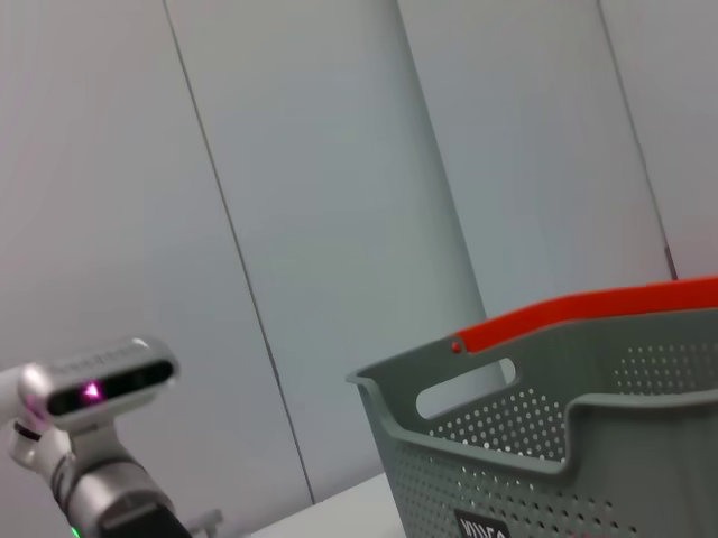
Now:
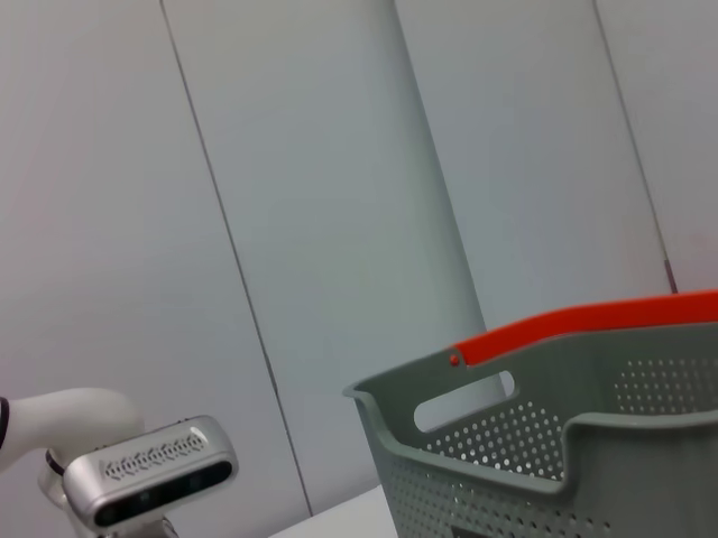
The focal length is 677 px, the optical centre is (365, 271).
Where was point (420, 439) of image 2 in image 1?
[422, 426]
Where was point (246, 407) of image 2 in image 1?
[249, 396]
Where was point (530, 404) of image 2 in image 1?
[530, 390]
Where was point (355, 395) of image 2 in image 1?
[358, 381]
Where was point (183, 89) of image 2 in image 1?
[183, 79]
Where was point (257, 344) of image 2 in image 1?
[259, 334]
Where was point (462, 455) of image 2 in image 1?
[464, 441]
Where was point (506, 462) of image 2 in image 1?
[507, 448]
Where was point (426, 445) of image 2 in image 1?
[429, 431]
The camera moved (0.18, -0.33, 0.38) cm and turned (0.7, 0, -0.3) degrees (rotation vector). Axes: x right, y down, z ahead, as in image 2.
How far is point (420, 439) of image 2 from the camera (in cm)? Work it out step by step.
Match in image 1: (422, 426)
Lens distortion: small
Corrected for the turn = (422, 426) rotated by (-0.7, 0, 0.3) degrees = (421, 435)
Parallax in y = 435 − 439 = -4 px, too small to triangulate
Depth ≈ 60.5 cm
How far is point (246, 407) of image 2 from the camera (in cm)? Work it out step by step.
Match in image 1: (249, 396)
Lens distortion: small
Corrected for the turn = (249, 396) rotated by (-0.7, 0, 0.3) degrees = (248, 404)
Parallax in y = 404 − 407 = -3 px, too small to triangulate
Depth ≈ 87.3 cm
